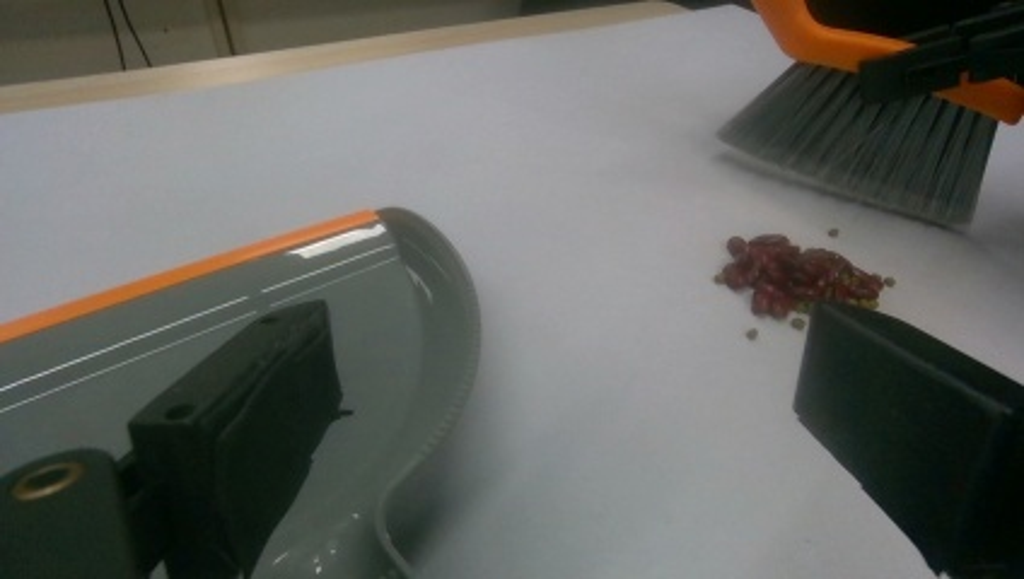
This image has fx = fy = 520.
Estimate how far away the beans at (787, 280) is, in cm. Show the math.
Actual span ≈ 6.8 cm
Edge pixels: (728, 263), (875, 305)
Span in pixels = √((875 − 728)² + (305 − 263)²) = 153 px
Depth = focal length × actual span ÷ span in pixels = 520 × 6.8 ÷ 153 = 23.1 cm
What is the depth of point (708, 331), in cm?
22.0
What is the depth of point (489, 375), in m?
0.193
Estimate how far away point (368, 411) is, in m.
0.176
